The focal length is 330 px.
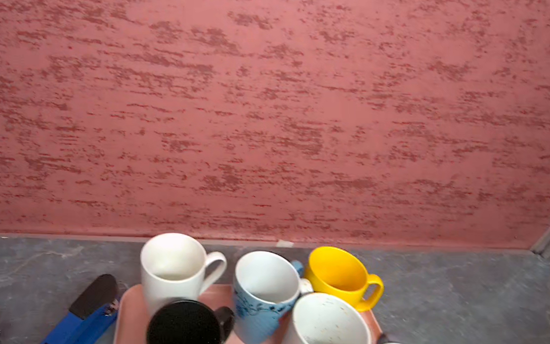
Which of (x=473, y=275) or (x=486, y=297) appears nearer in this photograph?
(x=486, y=297)

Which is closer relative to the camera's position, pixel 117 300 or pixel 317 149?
pixel 117 300

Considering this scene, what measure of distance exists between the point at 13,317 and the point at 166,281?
0.743ft

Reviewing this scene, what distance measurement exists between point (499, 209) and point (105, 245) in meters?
0.778

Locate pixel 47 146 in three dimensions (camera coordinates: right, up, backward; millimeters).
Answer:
(-340, 37, -461)

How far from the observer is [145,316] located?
429 millimetres

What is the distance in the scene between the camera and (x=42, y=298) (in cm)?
41.2

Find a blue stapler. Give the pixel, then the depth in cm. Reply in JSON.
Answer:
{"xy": [68, 339], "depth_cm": 33.9}

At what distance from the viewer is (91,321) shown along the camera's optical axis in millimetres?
374

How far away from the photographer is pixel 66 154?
47.3 cm

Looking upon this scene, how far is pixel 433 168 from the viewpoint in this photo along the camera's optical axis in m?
0.657

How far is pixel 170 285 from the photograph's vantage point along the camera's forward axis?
36.7cm

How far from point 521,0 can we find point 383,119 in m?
0.216

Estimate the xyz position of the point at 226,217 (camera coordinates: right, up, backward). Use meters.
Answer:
(-0.093, -0.080, -0.605)

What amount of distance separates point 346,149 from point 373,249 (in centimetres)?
21.8

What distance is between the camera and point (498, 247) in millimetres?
817

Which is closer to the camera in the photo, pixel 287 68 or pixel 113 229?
pixel 287 68

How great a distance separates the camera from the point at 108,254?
0.506 m
